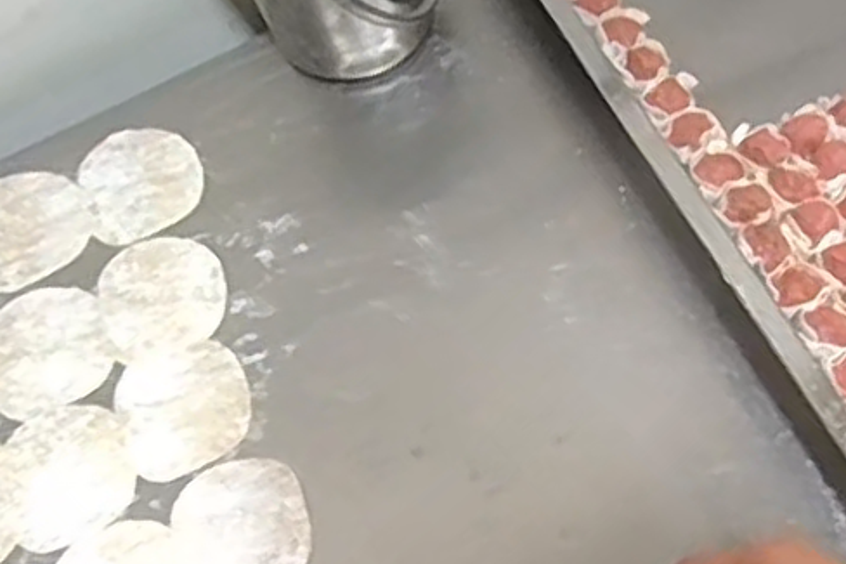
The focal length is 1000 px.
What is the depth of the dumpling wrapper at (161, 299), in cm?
60.6
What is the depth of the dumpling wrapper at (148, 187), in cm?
63.9
